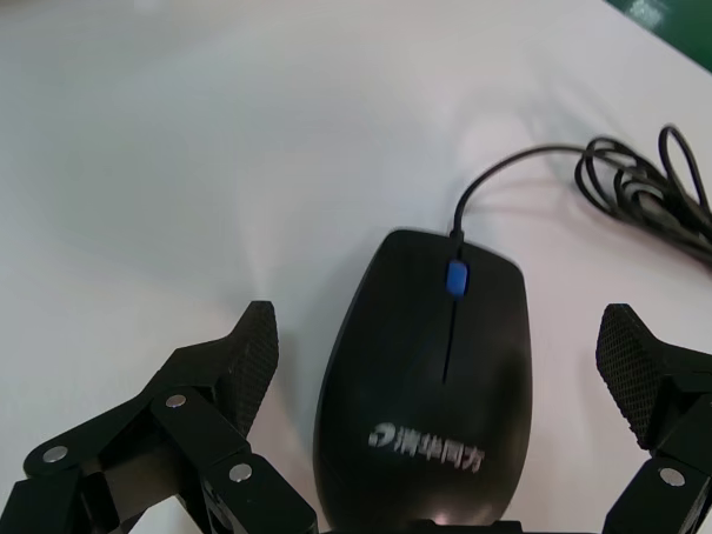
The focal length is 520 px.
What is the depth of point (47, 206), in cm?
16.5
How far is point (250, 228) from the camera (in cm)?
17.8
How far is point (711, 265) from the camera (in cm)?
20.8
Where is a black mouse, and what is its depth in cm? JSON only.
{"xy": [426, 393], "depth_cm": 13.4}
